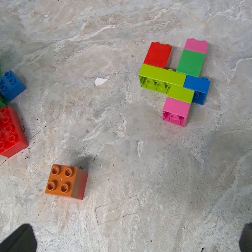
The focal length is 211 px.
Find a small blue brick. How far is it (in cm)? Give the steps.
Pixel: (10, 85)
Opposite edges: (0, 92), (18, 78)
Size in the image = sqrt((18 - 0)**2 + (92 - 78)**2) = 23 px
Real size ~ 3.3 cm
Depth = focal length * real size / size in the image = 211 * 3.3 / 23 = 30.3 cm
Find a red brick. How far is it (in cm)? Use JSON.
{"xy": [7, 130], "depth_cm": 29.4}
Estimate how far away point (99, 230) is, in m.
0.251
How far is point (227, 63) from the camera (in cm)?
33.0
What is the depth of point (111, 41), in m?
0.369
